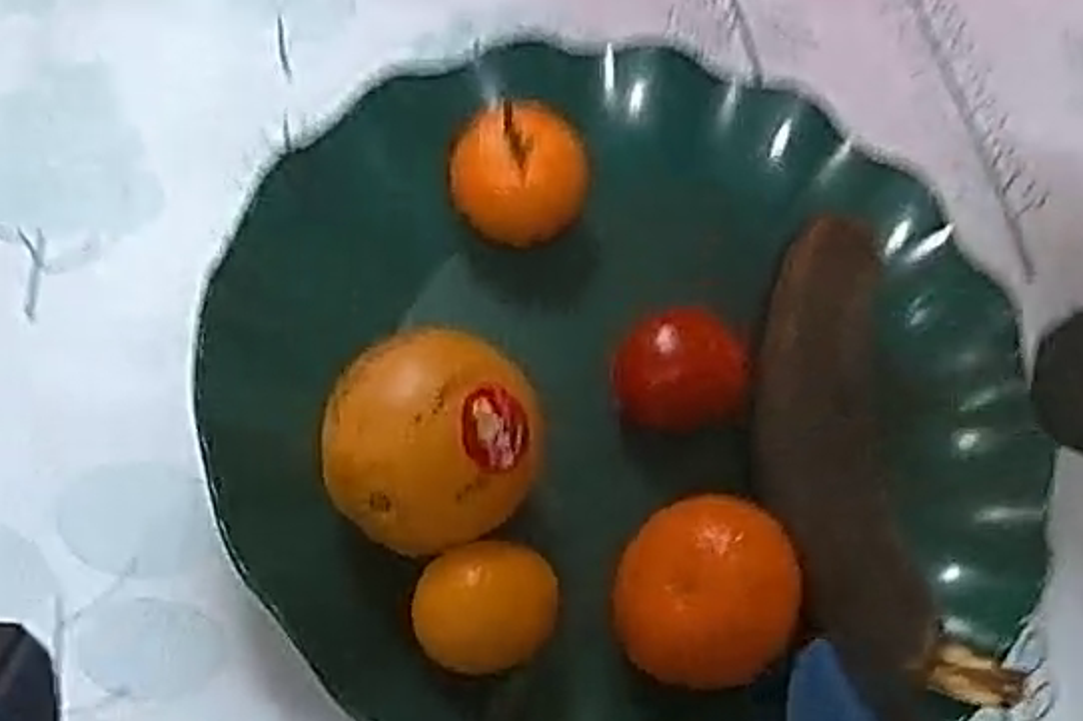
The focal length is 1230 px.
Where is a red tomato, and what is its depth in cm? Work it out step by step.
Position in the image: (680, 368)
Endpoints: (610, 371), (748, 371)
Apparent span = 748 - 610 = 138 px
Physical span ≈ 3.7 cm
Distance from the camera = focal length × physical span / apparent span = 1230 × 3.7 / 138 = 33.0 cm
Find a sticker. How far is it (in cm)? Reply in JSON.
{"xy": [496, 432], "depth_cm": 27.4}
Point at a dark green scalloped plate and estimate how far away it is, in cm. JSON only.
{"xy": [934, 352], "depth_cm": 34.3}
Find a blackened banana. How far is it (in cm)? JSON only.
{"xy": [838, 454], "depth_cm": 29.9}
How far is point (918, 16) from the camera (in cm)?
44.9
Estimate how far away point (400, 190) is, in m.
0.35
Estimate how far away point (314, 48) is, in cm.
40.0
